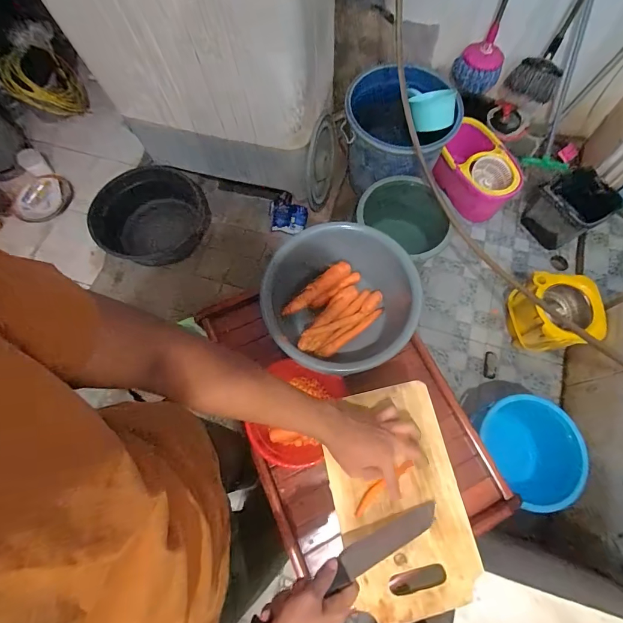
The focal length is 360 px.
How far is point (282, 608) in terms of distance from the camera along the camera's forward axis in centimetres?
39.8

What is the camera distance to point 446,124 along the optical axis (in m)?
1.262

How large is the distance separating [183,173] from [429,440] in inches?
56.33

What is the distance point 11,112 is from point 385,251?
6.008 ft

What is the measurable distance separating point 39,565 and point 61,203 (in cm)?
175.1

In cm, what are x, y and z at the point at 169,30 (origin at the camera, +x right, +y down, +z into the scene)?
(-35.2, -70.9, 91.7)

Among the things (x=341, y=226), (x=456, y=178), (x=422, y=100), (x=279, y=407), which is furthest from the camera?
(x=456, y=178)

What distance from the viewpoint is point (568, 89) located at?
4.508ft

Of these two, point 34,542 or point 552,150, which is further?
point 552,150

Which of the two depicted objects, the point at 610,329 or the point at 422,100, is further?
the point at 422,100

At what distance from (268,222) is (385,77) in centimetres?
73.6

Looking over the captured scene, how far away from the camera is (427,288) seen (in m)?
1.488

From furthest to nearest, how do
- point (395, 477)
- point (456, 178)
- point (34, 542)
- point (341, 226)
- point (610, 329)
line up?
point (456, 178) → point (610, 329) → point (341, 226) → point (395, 477) → point (34, 542)

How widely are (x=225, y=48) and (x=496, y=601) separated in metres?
1.320

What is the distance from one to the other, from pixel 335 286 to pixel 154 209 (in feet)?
3.369

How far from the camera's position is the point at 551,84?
1339 millimetres

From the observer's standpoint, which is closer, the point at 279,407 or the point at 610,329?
the point at 279,407

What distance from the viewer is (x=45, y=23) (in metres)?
1.484

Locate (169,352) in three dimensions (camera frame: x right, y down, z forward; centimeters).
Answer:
(-13.8, 3.9, 37.4)

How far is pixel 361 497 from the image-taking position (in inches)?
20.72

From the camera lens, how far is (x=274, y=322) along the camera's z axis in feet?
2.214

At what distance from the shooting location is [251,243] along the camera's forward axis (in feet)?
5.303

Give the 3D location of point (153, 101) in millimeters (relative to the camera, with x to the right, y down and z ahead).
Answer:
(-473, -645, 1125)
